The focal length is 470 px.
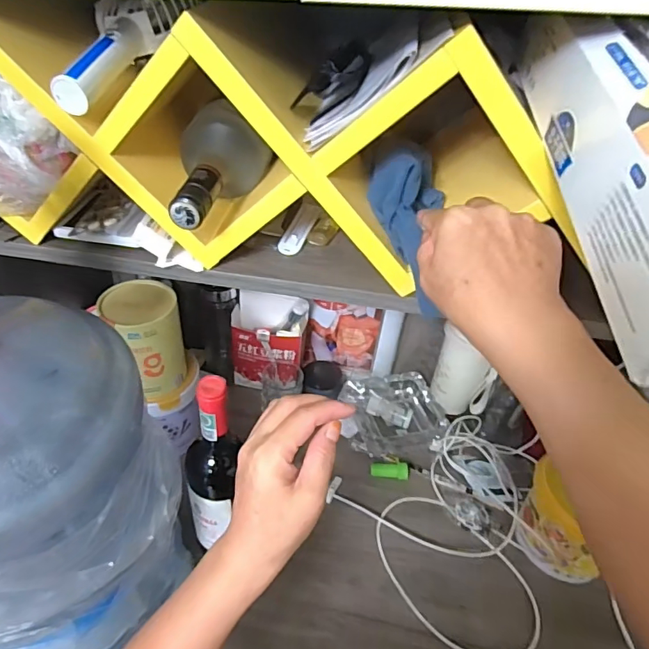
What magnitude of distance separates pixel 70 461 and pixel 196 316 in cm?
58.0

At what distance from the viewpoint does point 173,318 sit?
590mm

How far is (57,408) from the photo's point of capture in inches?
12.43

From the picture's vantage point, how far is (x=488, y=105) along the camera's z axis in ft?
1.095

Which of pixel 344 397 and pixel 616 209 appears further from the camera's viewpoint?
pixel 344 397

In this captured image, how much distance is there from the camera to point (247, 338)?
0.765 meters

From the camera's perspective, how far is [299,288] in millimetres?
455

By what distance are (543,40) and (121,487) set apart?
0.469 metres

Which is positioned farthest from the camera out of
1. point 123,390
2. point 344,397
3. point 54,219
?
point 344,397

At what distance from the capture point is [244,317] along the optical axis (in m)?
0.788

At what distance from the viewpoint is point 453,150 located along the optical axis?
0.543m

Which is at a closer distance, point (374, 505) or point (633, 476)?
point (633, 476)

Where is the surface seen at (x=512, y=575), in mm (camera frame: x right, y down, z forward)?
(237, 325, 638)

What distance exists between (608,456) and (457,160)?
35.0cm

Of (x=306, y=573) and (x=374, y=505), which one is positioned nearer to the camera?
(x=306, y=573)

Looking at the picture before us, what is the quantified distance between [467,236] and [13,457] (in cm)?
32.1

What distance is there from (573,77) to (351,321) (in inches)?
20.75

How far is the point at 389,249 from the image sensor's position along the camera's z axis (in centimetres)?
41.9

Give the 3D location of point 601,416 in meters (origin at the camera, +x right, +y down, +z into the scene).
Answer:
(0.146, 0.050, 0.275)

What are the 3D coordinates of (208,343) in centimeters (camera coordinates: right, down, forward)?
(-22.0, 3.6, 85.6)

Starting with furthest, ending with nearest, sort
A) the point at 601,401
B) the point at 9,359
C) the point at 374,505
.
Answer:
1. the point at 374,505
2. the point at 9,359
3. the point at 601,401

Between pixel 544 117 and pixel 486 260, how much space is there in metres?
0.123

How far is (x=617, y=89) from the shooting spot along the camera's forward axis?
0.906 feet
